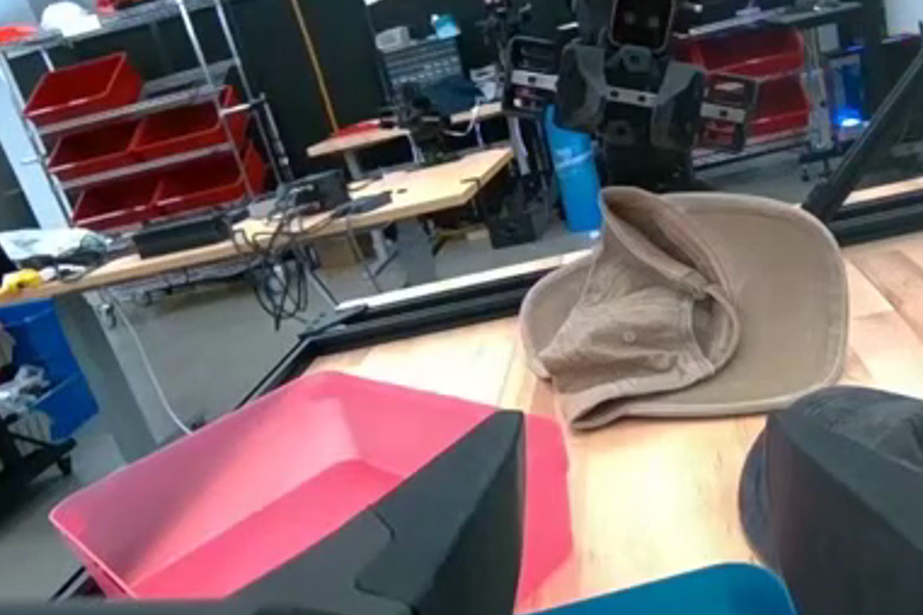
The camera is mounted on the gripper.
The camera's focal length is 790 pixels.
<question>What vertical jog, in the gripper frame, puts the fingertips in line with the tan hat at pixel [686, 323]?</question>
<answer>13.3 centimetres down</answer>
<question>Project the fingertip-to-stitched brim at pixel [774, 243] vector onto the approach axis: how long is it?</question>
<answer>42.2 centimetres</answer>
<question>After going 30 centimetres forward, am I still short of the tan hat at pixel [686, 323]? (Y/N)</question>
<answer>Y</answer>
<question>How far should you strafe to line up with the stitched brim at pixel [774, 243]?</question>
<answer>12.1 centimetres right</answer>
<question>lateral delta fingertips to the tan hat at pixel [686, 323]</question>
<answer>6.2 centimetres right</answer>
